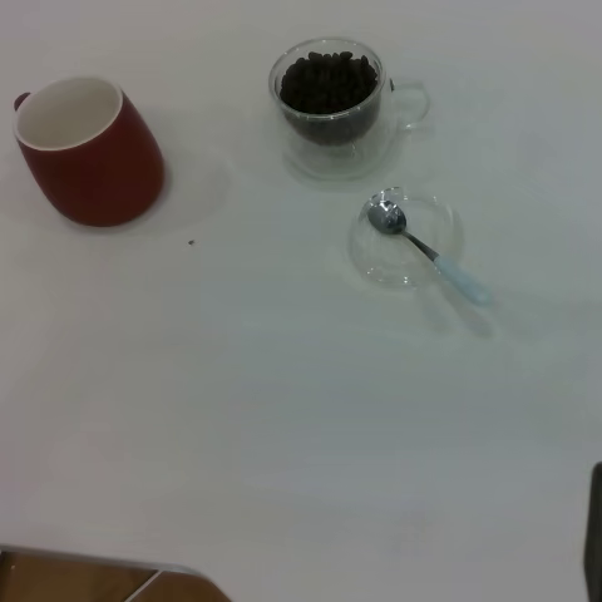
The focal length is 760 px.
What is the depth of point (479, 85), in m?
0.641
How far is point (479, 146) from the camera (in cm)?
60.8
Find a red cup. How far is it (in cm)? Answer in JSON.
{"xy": [90, 153], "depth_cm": 54.4}
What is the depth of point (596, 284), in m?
0.536
